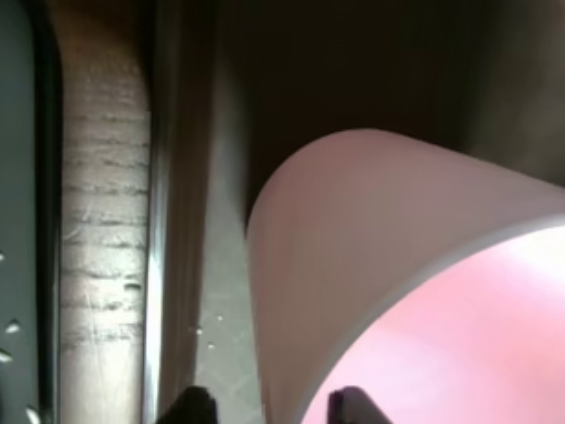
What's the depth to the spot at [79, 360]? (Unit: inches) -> Approx. 6.4 in
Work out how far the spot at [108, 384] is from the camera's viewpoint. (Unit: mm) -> Approx. 168 mm
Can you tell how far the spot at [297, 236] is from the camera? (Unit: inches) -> Approx. 4.5 in
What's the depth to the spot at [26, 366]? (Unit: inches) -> Approx. 6.3 in
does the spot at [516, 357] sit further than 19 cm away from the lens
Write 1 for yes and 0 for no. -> 0
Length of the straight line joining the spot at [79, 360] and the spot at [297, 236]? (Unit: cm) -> Approx. 8.5 cm
